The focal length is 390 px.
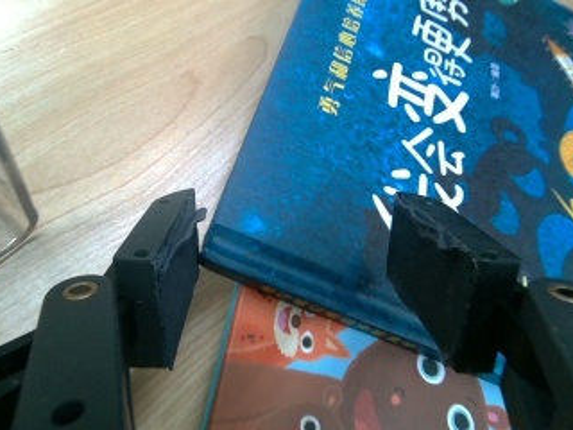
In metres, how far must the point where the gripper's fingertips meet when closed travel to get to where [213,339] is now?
0.043

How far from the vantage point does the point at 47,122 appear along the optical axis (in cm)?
12.6

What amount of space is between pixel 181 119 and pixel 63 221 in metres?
0.057

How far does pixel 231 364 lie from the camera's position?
0.318 feet

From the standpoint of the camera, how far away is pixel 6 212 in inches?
4.34

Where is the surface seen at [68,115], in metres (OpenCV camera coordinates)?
(-0.076, -0.035, 0.130)

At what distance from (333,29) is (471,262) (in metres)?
0.118

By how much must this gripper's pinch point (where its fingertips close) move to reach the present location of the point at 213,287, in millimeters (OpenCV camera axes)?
(-25, 21, 12)

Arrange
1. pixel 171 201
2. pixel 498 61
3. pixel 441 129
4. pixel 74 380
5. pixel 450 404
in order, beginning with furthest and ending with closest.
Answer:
pixel 498 61, pixel 441 129, pixel 450 404, pixel 171 201, pixel 74 380

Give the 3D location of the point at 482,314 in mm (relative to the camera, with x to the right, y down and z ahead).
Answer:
(35, 18, 72)

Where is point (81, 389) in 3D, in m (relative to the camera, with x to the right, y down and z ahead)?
(-0.025, 0.022, 0.046)

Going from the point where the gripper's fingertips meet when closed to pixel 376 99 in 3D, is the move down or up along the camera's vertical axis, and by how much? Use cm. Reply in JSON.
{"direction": "up", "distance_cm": 4.4}

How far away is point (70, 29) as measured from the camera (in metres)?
0.144

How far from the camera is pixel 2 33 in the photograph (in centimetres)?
13.3

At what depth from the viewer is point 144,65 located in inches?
5.89

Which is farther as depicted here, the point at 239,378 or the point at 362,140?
the point at 362,140

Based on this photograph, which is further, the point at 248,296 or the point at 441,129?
the point at 441,129

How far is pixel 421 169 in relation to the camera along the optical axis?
5.02 inches

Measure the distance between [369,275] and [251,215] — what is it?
33 mm

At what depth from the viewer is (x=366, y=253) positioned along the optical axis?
3.97 inches

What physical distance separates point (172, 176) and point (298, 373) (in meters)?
0.077

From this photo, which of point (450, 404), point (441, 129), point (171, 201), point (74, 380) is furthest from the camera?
point (441, 129)

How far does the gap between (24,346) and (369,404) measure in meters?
0.084

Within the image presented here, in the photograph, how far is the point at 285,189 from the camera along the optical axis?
0.331 ft

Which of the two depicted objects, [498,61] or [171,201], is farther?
[498,61]

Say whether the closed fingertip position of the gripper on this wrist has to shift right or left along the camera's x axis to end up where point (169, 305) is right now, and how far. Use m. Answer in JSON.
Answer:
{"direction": "left", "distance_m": 0.024}

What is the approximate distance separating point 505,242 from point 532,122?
76 mm
